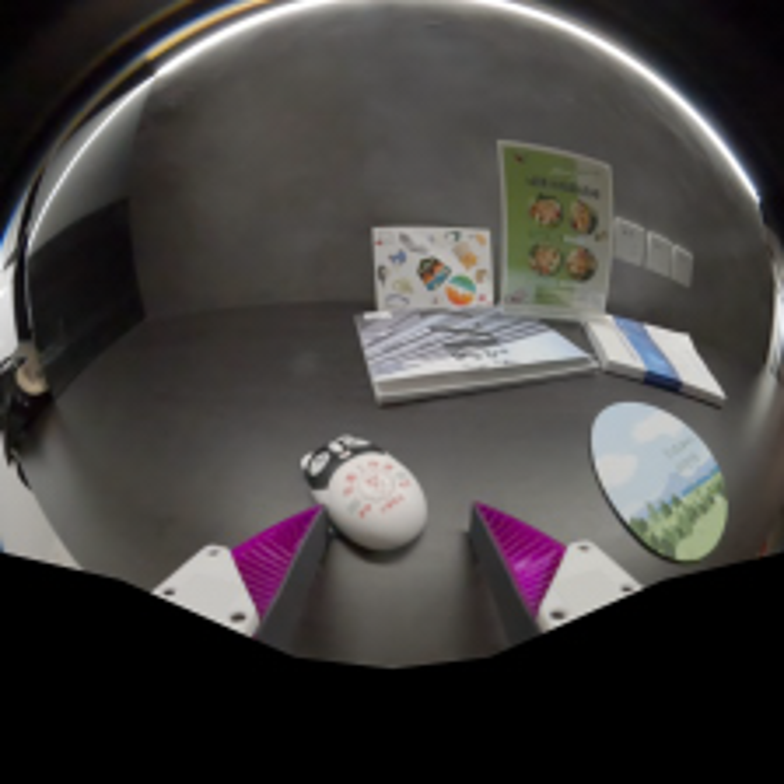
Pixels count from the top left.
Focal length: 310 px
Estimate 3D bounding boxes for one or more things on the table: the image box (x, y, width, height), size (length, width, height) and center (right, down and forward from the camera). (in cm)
white computer mouse: [301, 434, 126, 116], [9.5, 5.6, 3.6], [-2.1, 6.8, 20.0] cm

